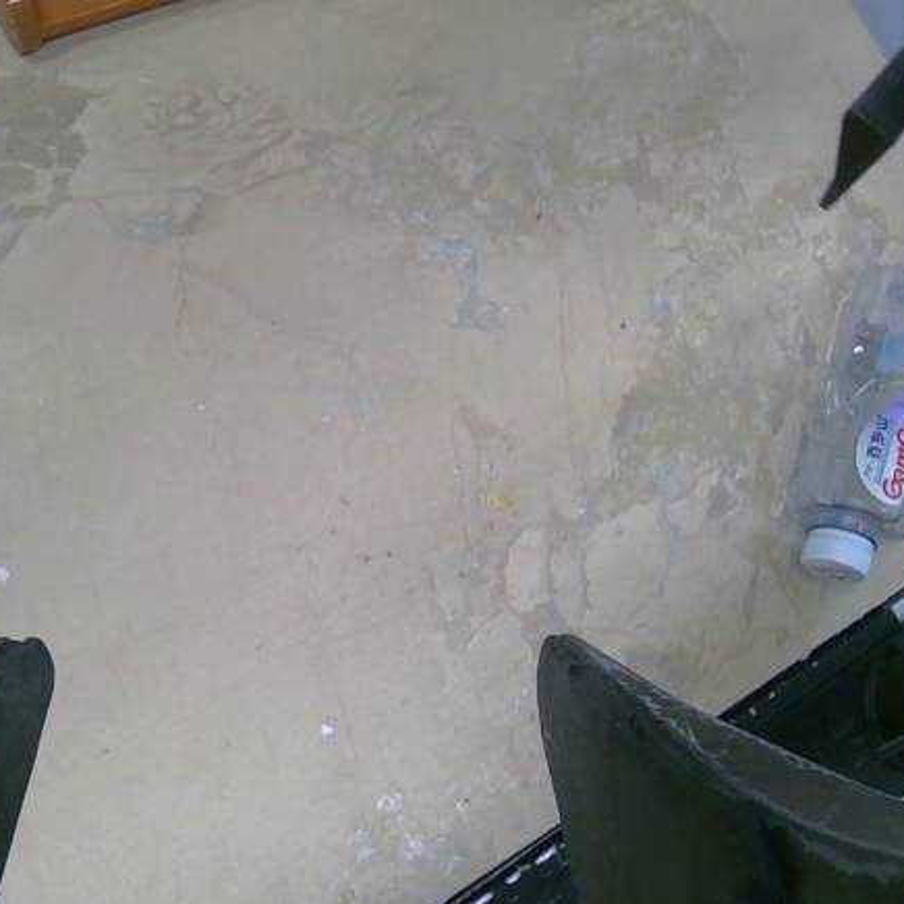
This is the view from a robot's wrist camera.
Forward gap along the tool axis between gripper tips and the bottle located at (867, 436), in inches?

10.2 inches.

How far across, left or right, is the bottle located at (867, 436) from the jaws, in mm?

Right by 290 millimeters.

